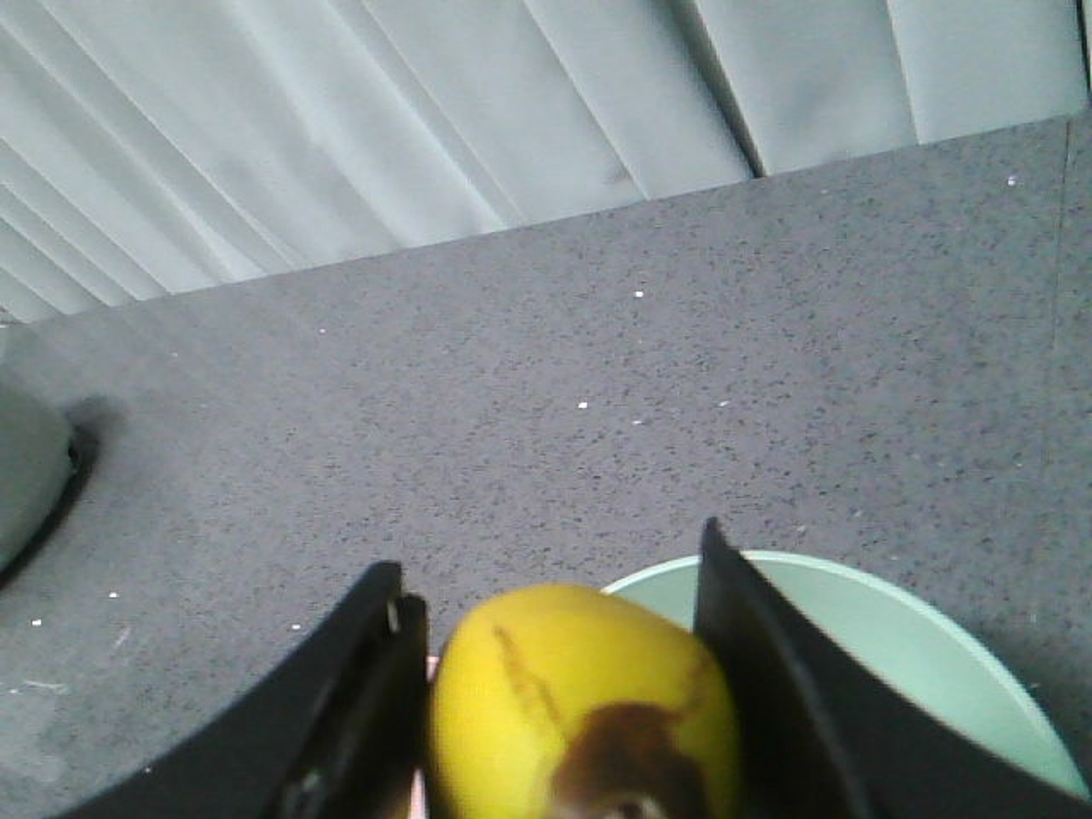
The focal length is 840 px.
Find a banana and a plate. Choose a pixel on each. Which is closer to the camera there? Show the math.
Banana: pixel (577, 707), depth ≈ 7.6 cm
Plate: pixel (896, 635), depth ≈ 25.9 cm
Depths: 7.6 < 25.9
Answer: banana
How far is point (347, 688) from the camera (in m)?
0.080
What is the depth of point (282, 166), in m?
0.751
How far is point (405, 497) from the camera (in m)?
0.555
